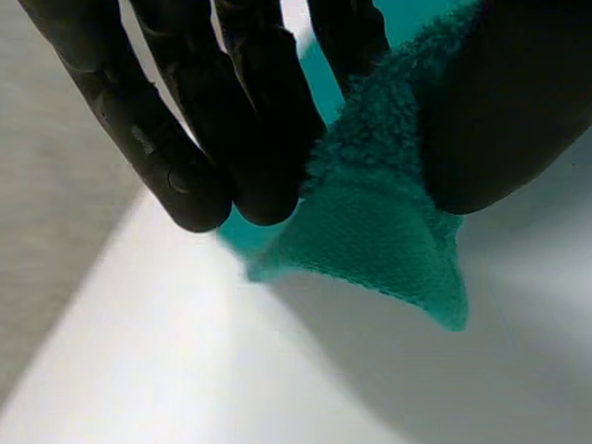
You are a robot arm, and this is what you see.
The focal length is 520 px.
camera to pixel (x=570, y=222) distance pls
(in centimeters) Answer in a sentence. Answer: Pixel (x=570, y=222) lies at roughly 19.0 centimeters from the camera.
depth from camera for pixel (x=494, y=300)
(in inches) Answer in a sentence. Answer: Pixel (x=494, y=300) appears at a camera distance of 7.7 inches.
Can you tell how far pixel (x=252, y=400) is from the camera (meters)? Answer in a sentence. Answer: The depth of pixel (x=252, y=400) is 0.272 meters.
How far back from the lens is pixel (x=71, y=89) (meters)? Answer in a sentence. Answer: Pixel (x=71, y=89) is at a depth of 0.525 meters.
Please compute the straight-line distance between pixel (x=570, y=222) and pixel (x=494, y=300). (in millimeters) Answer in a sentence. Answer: The straight-line distance between pixel (x=570, y=222) and pixel (x=494, y=300) is 41 millimeters.
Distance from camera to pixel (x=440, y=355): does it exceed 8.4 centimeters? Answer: Yes.
